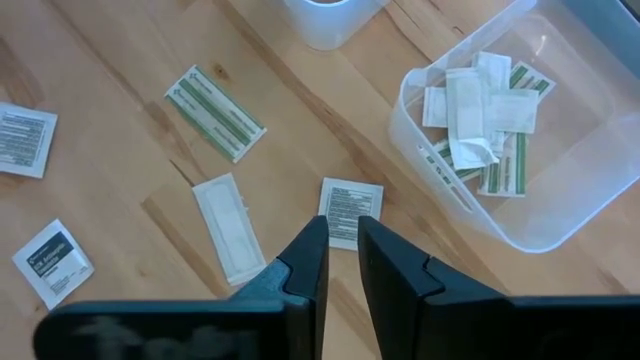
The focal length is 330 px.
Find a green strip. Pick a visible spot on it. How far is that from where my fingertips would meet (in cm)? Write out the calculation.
Where the fingertips would meet: pixel (350, 233), depth ≈ 10.9 cm
Green strip: pixel (187, 86), depth ≈ 28.4 cm
Forward = object depth − fingertip depth = 28.4 − 10.9 = 17.5 cm
Right of the fingertips ≈ -12.5 cm
Down from the fingertips ≈ -9.8 cm
Distance = √(forward² + right² + down²) = √(17.5² + (-12.5)² + (-9.8)²) = 23.6 cm
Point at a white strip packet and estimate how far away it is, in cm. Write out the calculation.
Pixel: (216, 193)
Edges: (211, 237), (249, 223)
Apparent size = √((249 − 211)² + (237 − 223)²) = 40 px
Physical size ≈ 3.5 cm
Distance from the camera = focal length × physical size / apparent size = 330 × 3.5 / 40 = 28.9 cm
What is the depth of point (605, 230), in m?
0.273
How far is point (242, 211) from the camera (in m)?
0.274
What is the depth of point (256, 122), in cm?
28.1
